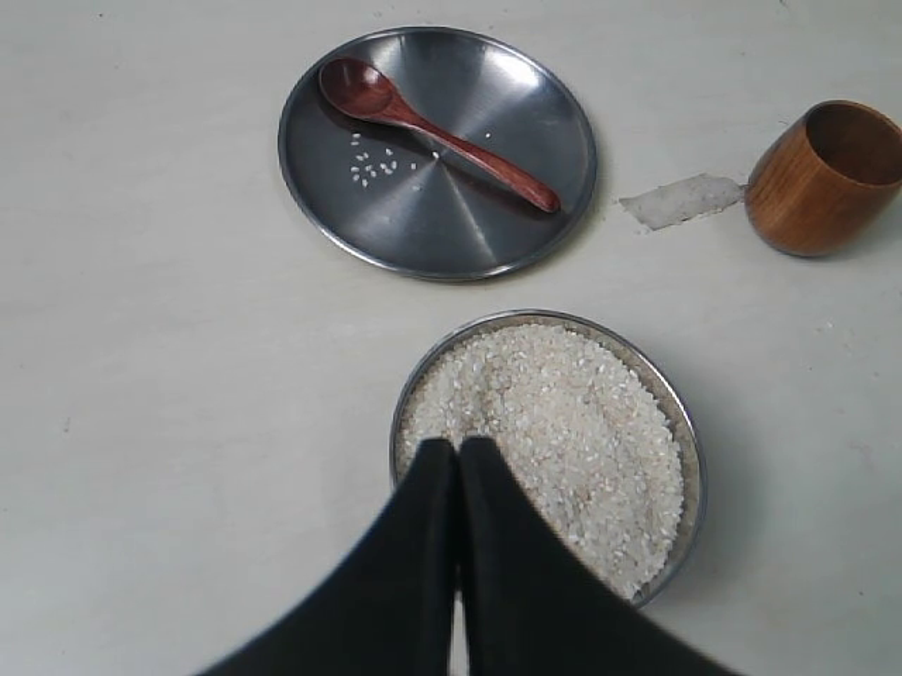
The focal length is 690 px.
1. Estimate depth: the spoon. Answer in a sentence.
The photo places the spoon at a depth of 0.455 m.
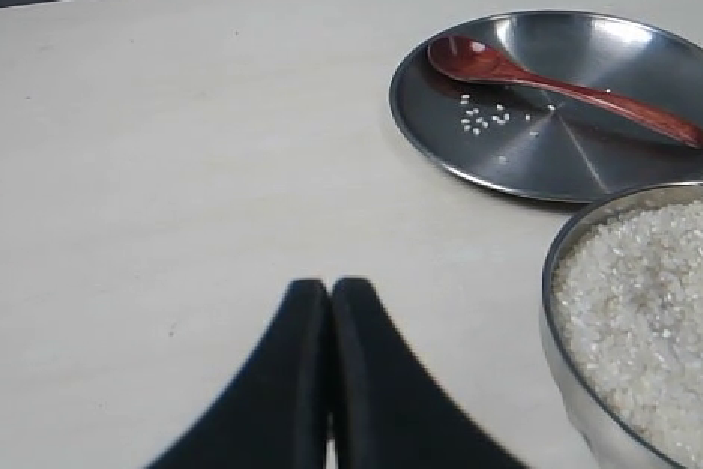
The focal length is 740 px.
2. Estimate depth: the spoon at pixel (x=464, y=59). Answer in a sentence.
The photo places the spoon at a depth of 0.487 m.
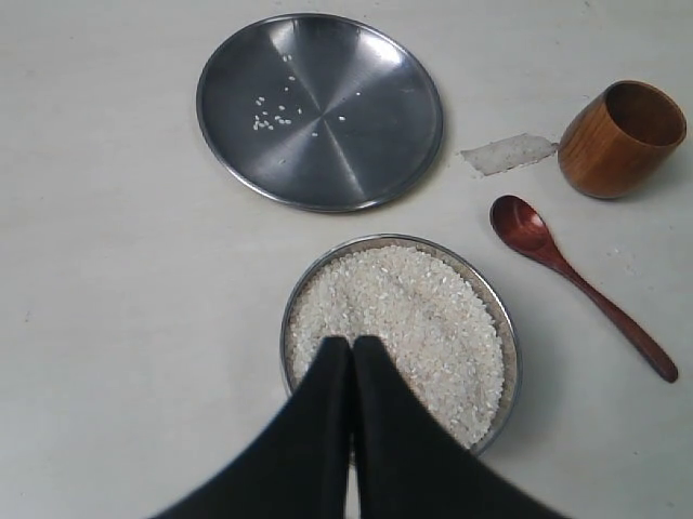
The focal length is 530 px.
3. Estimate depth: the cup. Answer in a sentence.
The photo places the cup at a depth of 0.393 m.
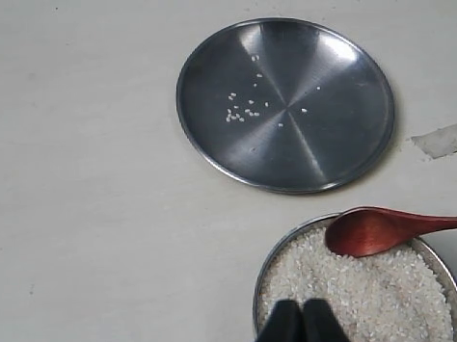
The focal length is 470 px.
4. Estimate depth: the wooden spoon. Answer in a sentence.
The photo places the wooden spoon at a depth of 0.330 m.
